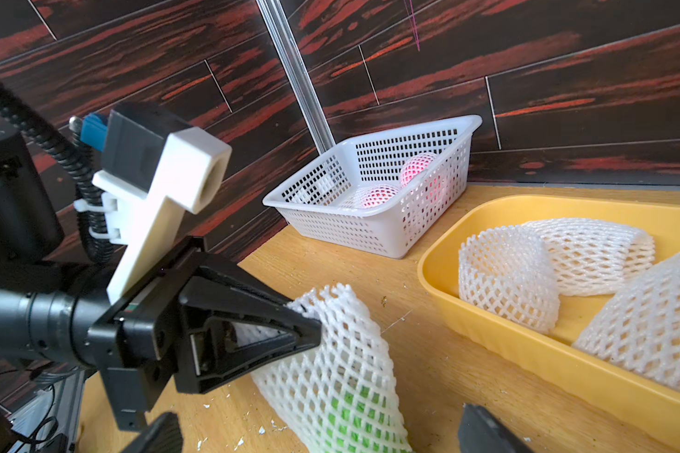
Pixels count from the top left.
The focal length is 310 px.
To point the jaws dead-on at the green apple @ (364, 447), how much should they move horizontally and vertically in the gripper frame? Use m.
The alignment correction needed for the green apple @ (364, 447) in the end effector's frame is 0.032 m to the right and 0.113 m down.
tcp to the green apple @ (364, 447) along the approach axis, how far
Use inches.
2.6 in ahead.
